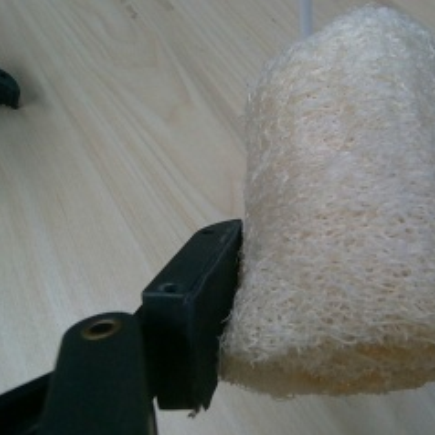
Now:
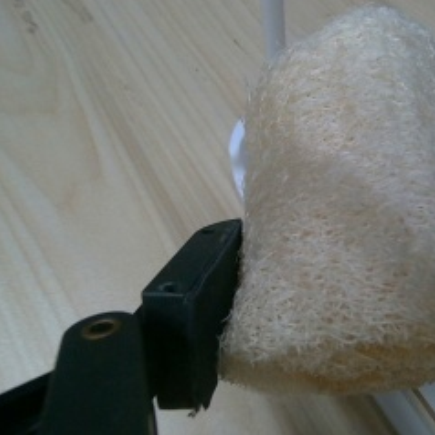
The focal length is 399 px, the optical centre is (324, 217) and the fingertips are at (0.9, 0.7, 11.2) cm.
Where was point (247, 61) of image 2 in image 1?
[282, 32]
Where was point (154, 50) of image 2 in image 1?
[217, 26]
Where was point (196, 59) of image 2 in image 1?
[246, 31]
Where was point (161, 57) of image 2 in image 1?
[223, 31]
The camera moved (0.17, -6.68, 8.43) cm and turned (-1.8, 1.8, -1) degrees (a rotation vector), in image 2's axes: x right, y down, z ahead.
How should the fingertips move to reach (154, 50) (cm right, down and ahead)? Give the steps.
In image 1: (217, 26)
Lens distortion: small
With the camera's turn undone = (217, 26) rotated by (1.8, -1.8, 1) degrees = (205, 7)
Parallax in x = 205 - 154 = 51 px
Pixels from centre = 205 - 324 = -119 px
Depth = (focal length · move right - pixels from centre · move ahead) / parallax = (399 · 0.17 - (-119) · 8.43) / 51 = (67.83 - (-1003.17)) / 51 = 1071 / 51 = 21.0 cm
Right of the camera = (x - centre x) · depth / focal length = (154 - 324) · 21.0 / 399 = -8.9 cm
Down from the camera = (y - centre y) · depth / focal length = (50 - 217) · 21.0 / 399 = -8.8 cm
Offset = (right, down, depth) - fingertips = (-8.9, -8.8, 21.0) - (0.9, 0.7, 11.2) = (-9.8, -9.5, 9.8) cm
Between the fingers? no
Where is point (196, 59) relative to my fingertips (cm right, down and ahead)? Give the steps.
In image 1: (246, 31)
Lens distortion: small
With the camera's turn undone = (246, 31) rotated by (1.8, -1.8, 1) degrees = (235, 13)
Parallax in y = 13 - 59 = -46 px
Pixels from centre = 13 - 217 = -204 px
Depth = (focal length · move down - pixels from centre · move ahead) / parallax = (399 · (-6.68) - (-204) · 8.43) / (-46) = (-2665.32 - (-1719.72)) / (-46) = -945.6 / (-46) = 20.6 cm
Right of the camera = (x - centre x) · depth / focal length = (196 - 324) · 20.6 / 399 = -6.6 cm
Down from the camera = (y - centre y) · depth / focal length = (59 - 217) · 20.6 / 399 = -8.2 cm
Offset = (right, down, depth) - fingertips = (-6.6, -8.2, 20.6) - (0.9, 0.7, 11.2) = (-7.5, -8.9, 9.4) cm
Between the fingers? no
